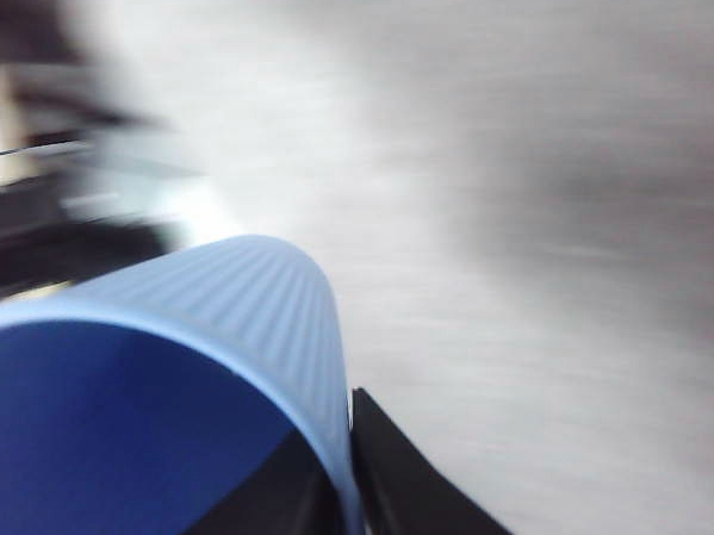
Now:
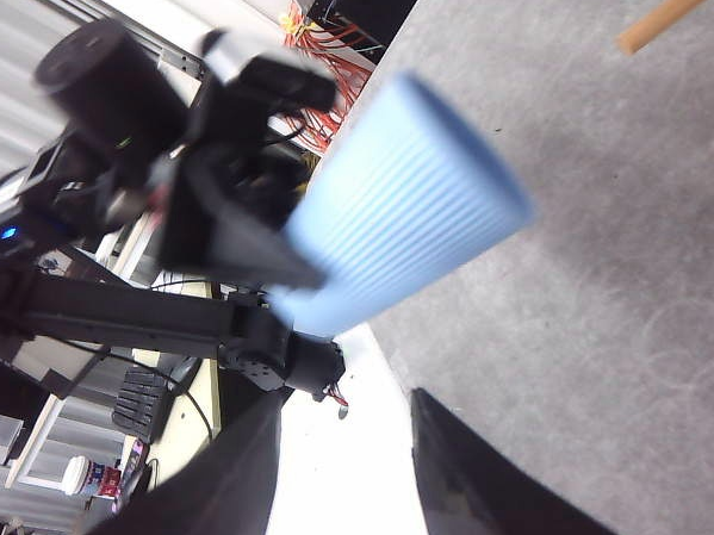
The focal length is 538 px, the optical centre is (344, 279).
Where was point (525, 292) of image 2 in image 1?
[375, 136]
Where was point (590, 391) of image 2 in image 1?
[465, 265]
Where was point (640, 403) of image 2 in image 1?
[528, 277]
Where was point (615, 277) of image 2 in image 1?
[488, 103]
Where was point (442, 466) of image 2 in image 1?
on the gripper
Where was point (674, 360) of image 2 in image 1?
[569, 217]
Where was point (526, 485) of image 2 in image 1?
on the gripper
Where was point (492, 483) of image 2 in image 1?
on the gripper
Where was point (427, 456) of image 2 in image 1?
on the gripper
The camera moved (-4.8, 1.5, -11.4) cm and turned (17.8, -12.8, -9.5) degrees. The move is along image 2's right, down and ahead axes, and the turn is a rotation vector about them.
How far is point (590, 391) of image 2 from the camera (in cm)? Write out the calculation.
Same point in image 1: (465, 265)
Lens distortion: small
Corrected for the turn = (465, 265) rotated by (-17.8, 12.8, 9.5) degrees = (596, 477)
Parallax in y = 477 - 391 = 86 px
Pixels from centre = 477 - 279 = 198 px
Depth = (focal length · move down - pixels from centre · move ahead) / parallax = (538 · 1.5 - 198 · (-11.4)) / 86 = (807 - (-2257.2)) / 86 = 3064.2 / 86 = 35.6 cm
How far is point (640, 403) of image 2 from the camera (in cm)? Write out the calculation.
Same point in image 1: (528, 277)
Lens distortion: small
Corrected for the turn = (528, 277) rotated by (-17.8, 12.8, 9.5) degrees = (676, 508)
Parallax in y = 508 - 403 = 105 px
Pixels from centre = 508 - 279 = 229 px
Depth = (focal length · move down - pixels from centre · move ahead) / parallax = (538 · 1.5 - 229 · (-11.4)) / 105 = (807 - (-2610.6)) / 105 = 3417.6 / 105 = 32.5 cm
